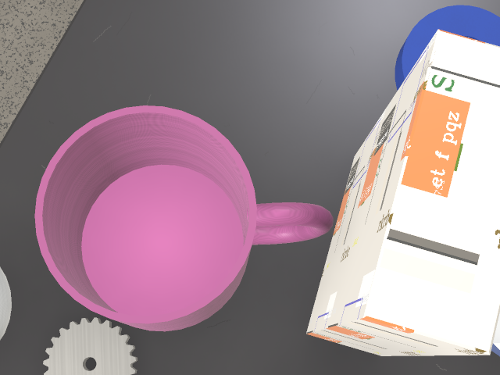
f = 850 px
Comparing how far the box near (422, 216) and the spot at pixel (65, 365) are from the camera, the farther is the spot at pixel (65, 365).
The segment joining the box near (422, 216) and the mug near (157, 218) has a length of 202mm.
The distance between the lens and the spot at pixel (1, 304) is 391mm.
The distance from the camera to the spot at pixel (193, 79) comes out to 458mm.
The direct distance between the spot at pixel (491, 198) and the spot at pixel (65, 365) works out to 241mm.
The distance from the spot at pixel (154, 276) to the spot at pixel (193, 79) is 108mm.
